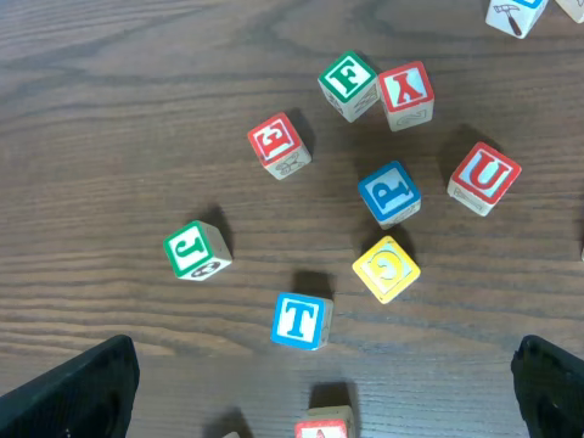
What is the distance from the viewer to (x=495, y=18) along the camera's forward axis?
10.37 inches

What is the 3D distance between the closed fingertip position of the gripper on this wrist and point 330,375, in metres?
0.177

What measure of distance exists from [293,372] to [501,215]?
0.171 meters

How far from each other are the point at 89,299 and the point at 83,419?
265mm

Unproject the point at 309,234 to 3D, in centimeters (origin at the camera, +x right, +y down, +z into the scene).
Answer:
(1.3, 1.1, 28.0)

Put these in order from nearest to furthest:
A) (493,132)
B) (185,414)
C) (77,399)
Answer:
(77,399)
(493,132)
(185,414)

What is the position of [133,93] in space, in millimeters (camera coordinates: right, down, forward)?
(-137, -109, 352)

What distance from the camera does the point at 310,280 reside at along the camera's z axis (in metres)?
0.274

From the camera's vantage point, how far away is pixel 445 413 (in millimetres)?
233

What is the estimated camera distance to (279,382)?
0.266 metres

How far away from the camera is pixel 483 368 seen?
23.1 cm

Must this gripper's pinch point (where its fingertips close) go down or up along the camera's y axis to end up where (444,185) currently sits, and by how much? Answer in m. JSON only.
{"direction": "up", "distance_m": 0.056}

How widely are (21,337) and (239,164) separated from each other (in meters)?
0.226

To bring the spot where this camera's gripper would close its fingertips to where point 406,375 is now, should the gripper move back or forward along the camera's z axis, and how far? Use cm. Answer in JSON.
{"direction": "forward", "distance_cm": 14.9}

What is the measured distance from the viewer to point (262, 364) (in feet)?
0.892

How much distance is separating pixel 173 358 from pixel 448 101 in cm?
26.9

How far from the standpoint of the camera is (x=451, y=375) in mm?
236

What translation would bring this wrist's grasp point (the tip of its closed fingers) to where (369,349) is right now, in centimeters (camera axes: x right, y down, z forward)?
(4.4, 5.1, 15.8)

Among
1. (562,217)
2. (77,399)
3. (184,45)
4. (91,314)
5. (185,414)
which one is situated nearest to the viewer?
(77,399)

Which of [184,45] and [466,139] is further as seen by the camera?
[184,45]

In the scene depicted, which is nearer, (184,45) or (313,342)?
(313,342)

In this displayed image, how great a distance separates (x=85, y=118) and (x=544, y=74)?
1.209ft

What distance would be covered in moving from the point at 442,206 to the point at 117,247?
25.0 centimetres

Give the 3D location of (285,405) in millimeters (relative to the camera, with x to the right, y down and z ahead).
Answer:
(-4, 124, 262)

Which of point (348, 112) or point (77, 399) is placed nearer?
point (77, 399)

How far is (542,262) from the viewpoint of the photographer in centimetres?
23.3

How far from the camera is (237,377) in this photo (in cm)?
27.5
